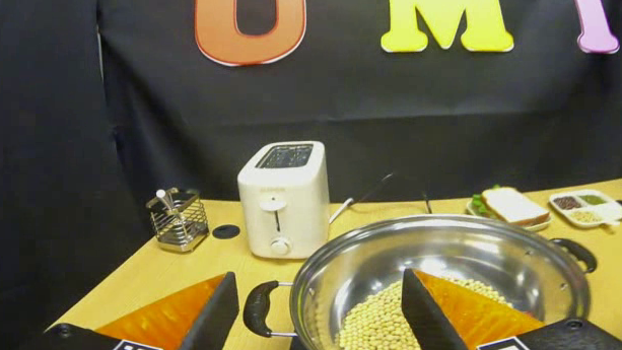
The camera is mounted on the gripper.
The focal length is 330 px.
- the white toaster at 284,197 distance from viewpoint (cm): 44
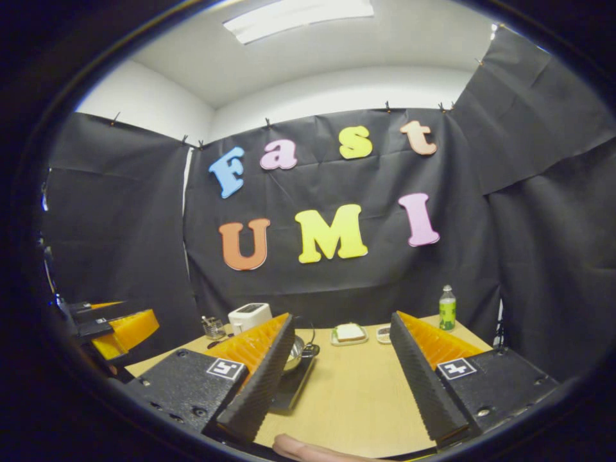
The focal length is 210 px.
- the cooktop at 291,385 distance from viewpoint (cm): 39
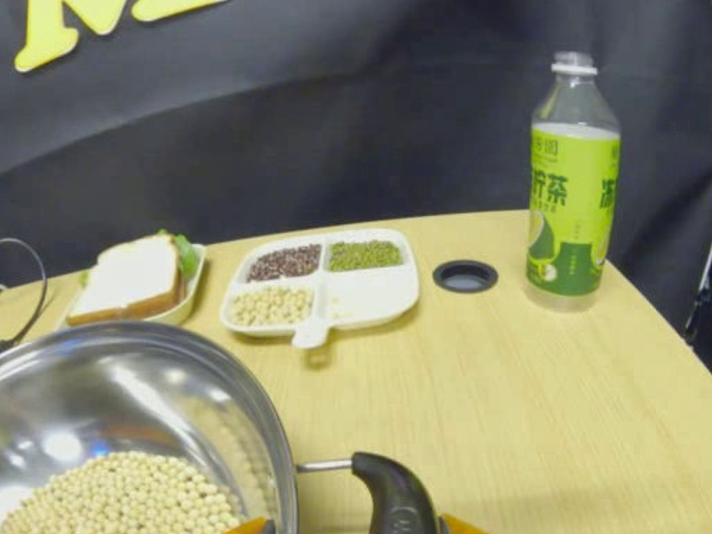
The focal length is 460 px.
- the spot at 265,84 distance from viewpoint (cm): 56
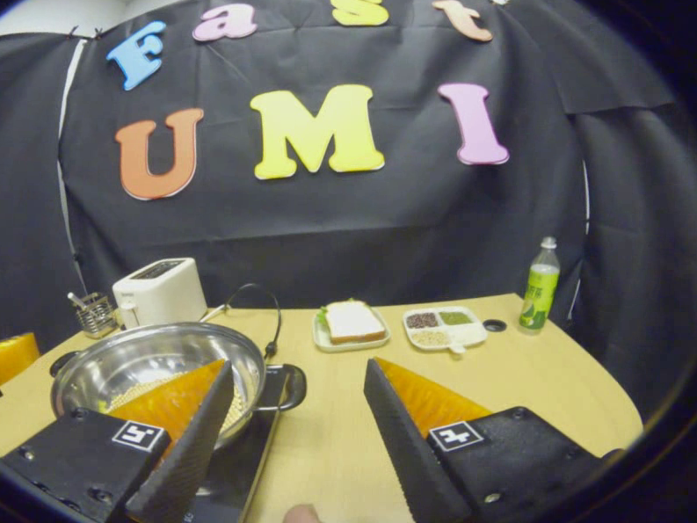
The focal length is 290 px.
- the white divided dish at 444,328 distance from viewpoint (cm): 55
